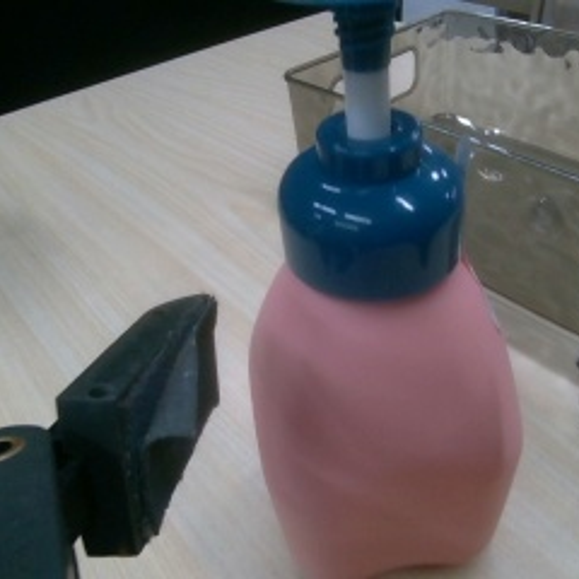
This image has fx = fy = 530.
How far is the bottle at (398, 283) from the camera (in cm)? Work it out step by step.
Physical span: about 4.7 cm
Endpoints: (264, 302), (472, 273)
Span in the image = sqrt((472 - 264)^2 + (302 - 273)^2) = 210 px
Depth = focal length * physical span / span in the image = 530 * 4.7 / 210 = 11.9 cm
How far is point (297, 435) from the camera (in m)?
0.119
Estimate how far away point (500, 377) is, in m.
0.122
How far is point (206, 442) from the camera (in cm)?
21.1
